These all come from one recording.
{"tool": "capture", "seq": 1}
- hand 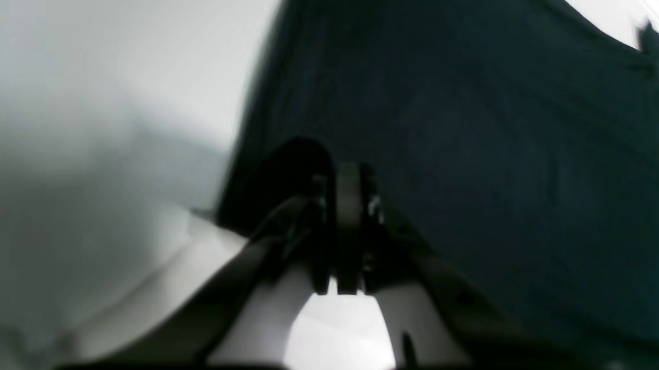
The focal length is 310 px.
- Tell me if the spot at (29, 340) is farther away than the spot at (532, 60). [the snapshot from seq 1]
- Nope.
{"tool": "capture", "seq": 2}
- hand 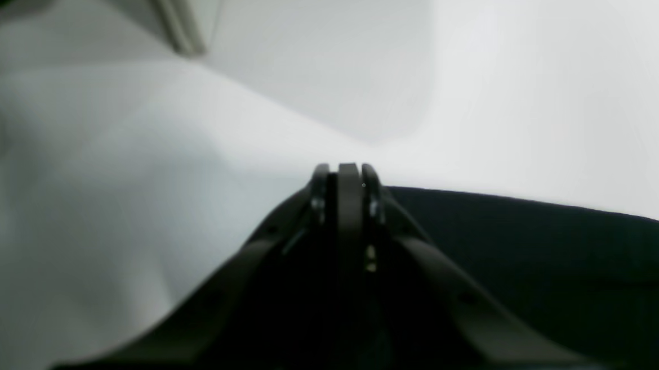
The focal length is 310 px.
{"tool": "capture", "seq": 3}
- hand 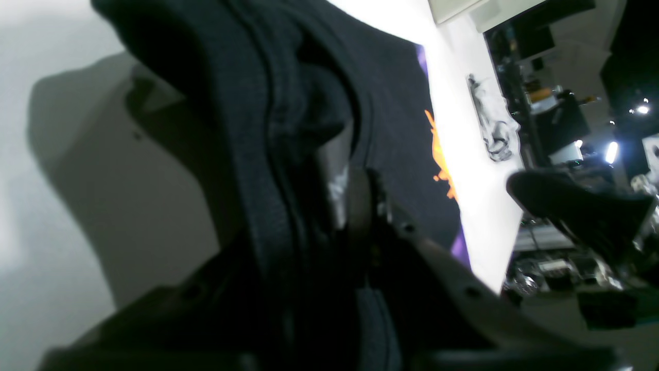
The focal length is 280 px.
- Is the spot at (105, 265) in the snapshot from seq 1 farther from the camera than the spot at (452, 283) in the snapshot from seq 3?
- Yep.
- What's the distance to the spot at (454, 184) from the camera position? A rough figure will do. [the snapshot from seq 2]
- 21 cm.
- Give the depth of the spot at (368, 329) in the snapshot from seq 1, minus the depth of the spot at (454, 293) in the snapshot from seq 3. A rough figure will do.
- 13 cm.
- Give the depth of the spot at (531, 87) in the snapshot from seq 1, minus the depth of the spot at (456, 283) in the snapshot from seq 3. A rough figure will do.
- 22 cm.
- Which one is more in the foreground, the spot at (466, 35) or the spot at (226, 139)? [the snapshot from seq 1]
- The spot at (226, 139).
